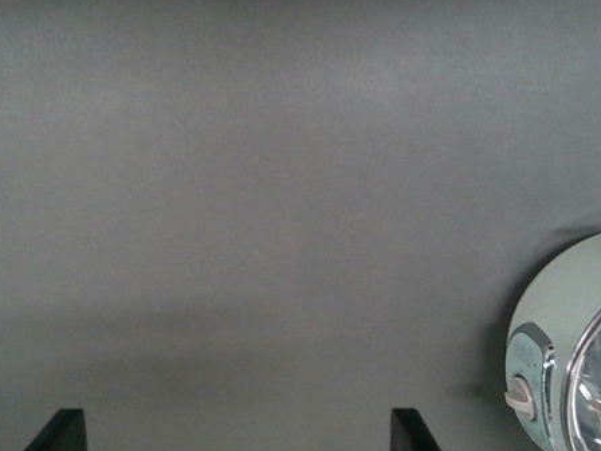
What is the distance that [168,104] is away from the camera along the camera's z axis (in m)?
0.53

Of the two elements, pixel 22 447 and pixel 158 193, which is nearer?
pixel 158 193

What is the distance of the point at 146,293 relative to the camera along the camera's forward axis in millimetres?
553

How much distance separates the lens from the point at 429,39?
1.704 feet

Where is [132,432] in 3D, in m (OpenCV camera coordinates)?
(-0.194, 0.239, 0.575)

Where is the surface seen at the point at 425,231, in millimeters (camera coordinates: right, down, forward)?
(128, 7, 544)

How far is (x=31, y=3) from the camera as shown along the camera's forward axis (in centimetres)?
51.4

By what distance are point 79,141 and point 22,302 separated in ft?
0.63

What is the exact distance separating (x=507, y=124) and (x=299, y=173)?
21.0 cm

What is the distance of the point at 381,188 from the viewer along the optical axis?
53.8cm

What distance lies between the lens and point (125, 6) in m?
0.52

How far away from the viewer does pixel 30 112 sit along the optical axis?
0.53 m

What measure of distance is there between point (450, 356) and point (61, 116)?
484mm

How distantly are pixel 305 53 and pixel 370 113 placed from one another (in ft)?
0.29

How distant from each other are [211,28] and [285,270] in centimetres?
25.6

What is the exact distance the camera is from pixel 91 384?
1.862 feet

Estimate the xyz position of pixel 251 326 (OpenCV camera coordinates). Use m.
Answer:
(-0.054, 0.110, 0.558)

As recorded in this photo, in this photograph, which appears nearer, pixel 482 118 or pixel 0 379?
pixel 482 118

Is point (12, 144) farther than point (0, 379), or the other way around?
point (0, 379)

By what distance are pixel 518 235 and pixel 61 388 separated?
52.7 cm

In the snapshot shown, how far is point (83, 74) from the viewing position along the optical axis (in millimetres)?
523
